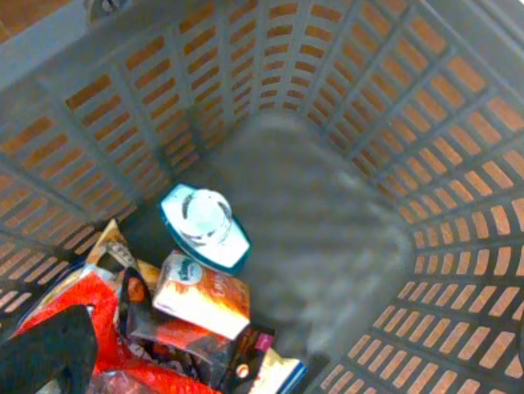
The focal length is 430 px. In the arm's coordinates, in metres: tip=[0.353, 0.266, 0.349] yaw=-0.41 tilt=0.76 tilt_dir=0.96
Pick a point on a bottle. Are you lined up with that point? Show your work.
Bottle: at (204, 226)
Going straight down, the gripper lands at: (242, 307)
Offset right in the image ≈ -0.030 m
Offset up in the image ≈ 0.046 m
Image right, in the arm's axes = (cos(yaw), sin(yaw)) = (cos(-0.41), sin(-0.41)) = (0.917, -0.399)
Image up, in the arm's axes = (-sin(yaw), cos(yaw)) = (0.399, 0.917)
Move = offset right * image right + offset up * image up = -0.030 * (0.917, -0.399) + 0.046 * (0.399, 0.917) = (-0.009, 0.054) m
Target = tip + move = (0.353, 0.266) + (-0.009, 0.054) = (0.344, 0.320) m
Distance to move = sqrt((-0.009)^2 + 0.054^2) = 0.055 m
Lined up (within 0.02 m)? 0.055 >= 0.02, so no
